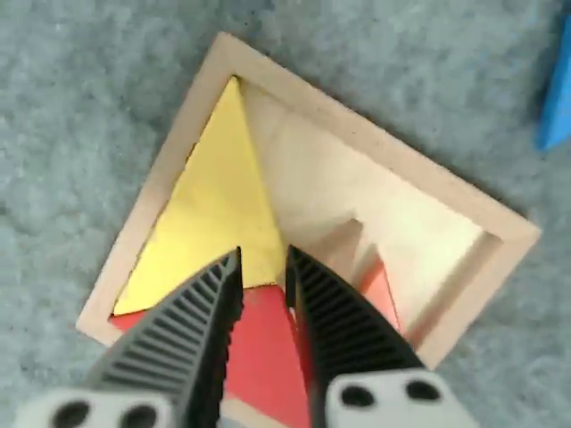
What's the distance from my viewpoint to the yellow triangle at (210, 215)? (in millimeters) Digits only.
132

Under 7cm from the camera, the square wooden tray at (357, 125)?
No.

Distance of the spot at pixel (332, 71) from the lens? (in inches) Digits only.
5.0

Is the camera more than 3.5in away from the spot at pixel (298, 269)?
Yes.

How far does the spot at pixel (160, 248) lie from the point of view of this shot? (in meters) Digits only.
0.137

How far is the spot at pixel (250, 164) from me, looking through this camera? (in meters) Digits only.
0.127

